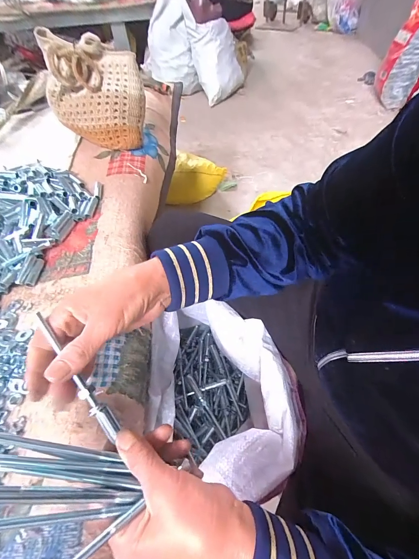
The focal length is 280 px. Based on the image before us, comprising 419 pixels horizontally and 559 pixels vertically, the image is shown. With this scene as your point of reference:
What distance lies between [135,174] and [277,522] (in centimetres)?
53.0

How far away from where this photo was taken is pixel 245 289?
12.04 inches

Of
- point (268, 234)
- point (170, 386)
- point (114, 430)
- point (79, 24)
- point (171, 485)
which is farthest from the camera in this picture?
point (79, 24)

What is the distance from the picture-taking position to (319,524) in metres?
0.214

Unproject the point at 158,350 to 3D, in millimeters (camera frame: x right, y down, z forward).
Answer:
(-76, 107, 419)

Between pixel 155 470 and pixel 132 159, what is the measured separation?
0.531 m

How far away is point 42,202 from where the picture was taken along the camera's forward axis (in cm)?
46.5

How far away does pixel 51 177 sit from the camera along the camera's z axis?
509 millimetres

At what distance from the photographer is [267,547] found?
18.5 centimetres

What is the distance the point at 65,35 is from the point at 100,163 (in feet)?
6.755

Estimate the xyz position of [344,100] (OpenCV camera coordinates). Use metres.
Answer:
(0.926, -1.228, 1.915)

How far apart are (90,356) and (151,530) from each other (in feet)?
0.422

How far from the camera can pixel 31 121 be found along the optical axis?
69.2 centimetres

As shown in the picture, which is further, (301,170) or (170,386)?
(301,170)

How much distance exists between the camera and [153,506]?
196 millimetres

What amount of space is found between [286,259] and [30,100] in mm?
794

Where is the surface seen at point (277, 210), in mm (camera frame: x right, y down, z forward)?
(76, -77, 311)

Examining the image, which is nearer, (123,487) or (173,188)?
(123,487)

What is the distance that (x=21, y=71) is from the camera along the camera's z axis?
2085 mm

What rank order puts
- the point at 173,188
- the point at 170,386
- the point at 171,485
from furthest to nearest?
the point at 173,188, the point at 170,386, the point at 171,485

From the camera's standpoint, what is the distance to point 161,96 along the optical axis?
0.767 metres

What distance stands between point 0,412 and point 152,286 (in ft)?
0.708

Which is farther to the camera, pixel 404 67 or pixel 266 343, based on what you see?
pixel 404 67
